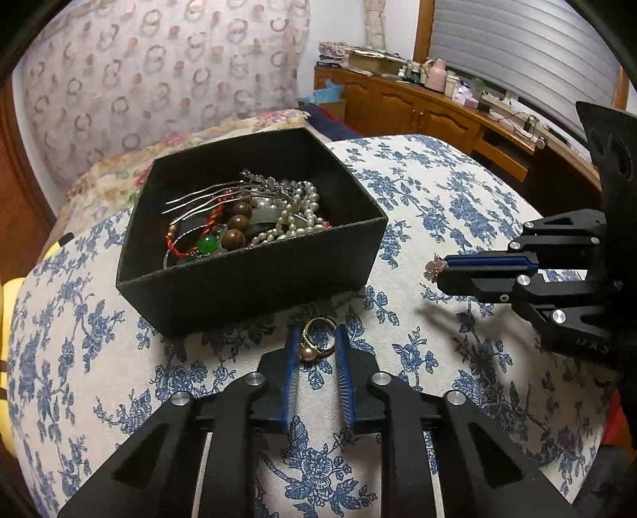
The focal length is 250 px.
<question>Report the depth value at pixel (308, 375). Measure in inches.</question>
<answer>4.7</answer>
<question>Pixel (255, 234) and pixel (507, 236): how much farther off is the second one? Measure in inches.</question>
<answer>1.4</answer>
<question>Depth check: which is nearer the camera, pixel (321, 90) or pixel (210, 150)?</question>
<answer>pixel (210, 150)</answer>
